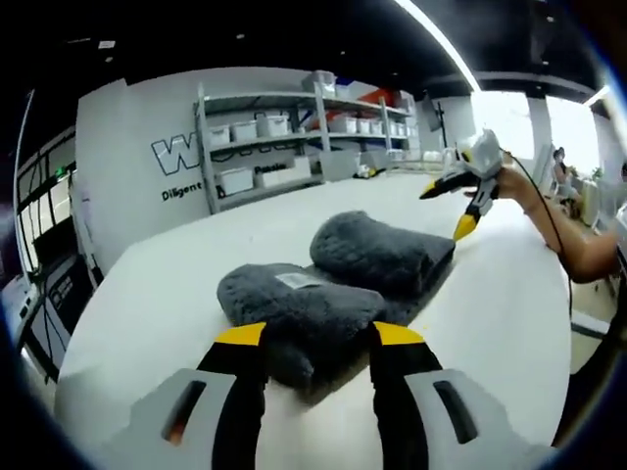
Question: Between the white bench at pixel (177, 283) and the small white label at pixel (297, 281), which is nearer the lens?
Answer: the small white label

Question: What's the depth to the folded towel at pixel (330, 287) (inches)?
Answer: 7.8 inches

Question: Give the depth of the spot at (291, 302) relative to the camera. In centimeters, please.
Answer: 16.5 centimeters

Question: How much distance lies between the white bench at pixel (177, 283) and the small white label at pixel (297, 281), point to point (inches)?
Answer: 10.8 inches

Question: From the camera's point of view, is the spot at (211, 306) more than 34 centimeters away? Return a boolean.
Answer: false

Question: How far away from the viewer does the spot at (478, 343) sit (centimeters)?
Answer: 12.8 centimeters

